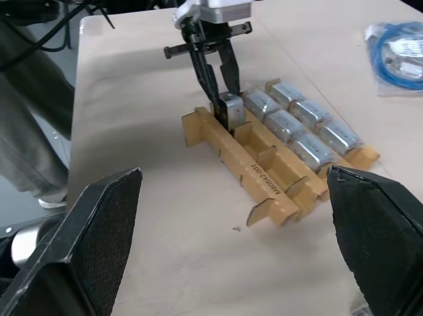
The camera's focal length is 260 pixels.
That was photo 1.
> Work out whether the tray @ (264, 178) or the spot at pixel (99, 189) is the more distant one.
The tray @ (264, 178)
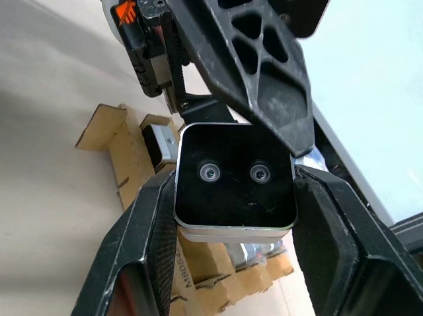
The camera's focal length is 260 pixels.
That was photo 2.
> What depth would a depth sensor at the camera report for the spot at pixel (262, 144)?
9.1 cm
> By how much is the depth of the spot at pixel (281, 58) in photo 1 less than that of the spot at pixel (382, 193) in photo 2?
24.6 cm
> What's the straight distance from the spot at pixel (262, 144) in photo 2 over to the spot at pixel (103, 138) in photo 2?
16.8 cm
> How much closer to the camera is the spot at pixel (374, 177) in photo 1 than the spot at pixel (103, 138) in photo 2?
14.2 cm
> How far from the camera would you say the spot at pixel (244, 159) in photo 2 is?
9.2 cm
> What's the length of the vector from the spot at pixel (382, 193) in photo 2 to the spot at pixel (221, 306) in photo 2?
72.2 cm
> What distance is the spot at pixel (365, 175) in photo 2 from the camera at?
76.3 cm
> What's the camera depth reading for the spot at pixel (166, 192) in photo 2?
8.3 cm
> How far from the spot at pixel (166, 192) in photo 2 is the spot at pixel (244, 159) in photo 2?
3.0 cm
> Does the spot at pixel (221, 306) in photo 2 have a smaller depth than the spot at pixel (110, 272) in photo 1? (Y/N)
N
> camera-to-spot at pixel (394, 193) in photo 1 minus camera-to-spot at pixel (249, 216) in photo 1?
-19.7 cm
